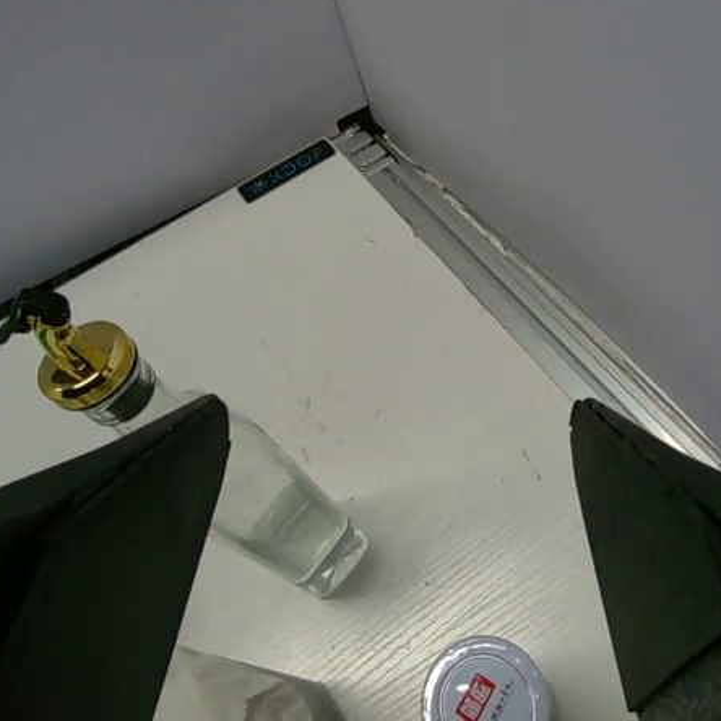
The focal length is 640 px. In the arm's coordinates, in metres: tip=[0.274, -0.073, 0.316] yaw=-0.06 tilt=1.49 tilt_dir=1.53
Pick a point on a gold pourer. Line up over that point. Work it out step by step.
Gold pourer: pixel (91, 359)
Going straight down, the gripper lands at: (517, 635)
Gap right in the image ≈ -0.121 m
Gap up in the image ≈ 0.049 m
Image right, in the arm's axes = (cos(yaw), sin(yaw)) = (cos(-0.06), sin(-0.06)) = (0.998, -0.060)
Image up, in the arm's axes = (-sin(yaw), cos(yaw)) = (0.060, 0.998)
Move = gap right × image right + gap up × image up = -0.121 × (0.998, -0.060) + 0.049 × (0.060, 0.998) = (-0.118, 0.056) m
Target = tip + move = (0.274, -0.073) + (-0.118, 0.056) = (0.156, -0.017) m
Length of the move = √((-0.118)² + 0.056²) = 0.131 m
Lined up already (within 0.02 m)? 0.131 ≥ 0.02, so no
